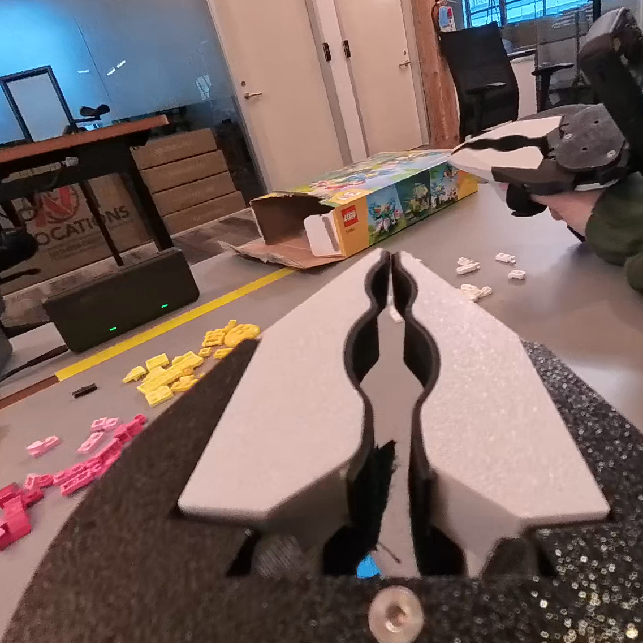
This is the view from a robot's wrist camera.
Between point x=594, y=362 and point x=250, y=328, how far is it (centimeters)? Format: JSON
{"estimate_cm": 27.3}
what depth is point x=295, y=509 at
Answer in centimeters. Format: JSON
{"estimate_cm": 6.8}
For this photo, is point x=250, y=328 or point x=594, y=362 closer to the camera? Format: JSON
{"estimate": "point x=594, y=362"}
Which is nearer to the camera, would you say: point x=266, y=536 or point x=26, y=106? Format: JSON
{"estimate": "point x=266, y=536"}
Say which is more distant from the camera: point x=127, y=29 or point x=121, y=163. Format: JSON
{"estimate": "point x=127, y=29"}
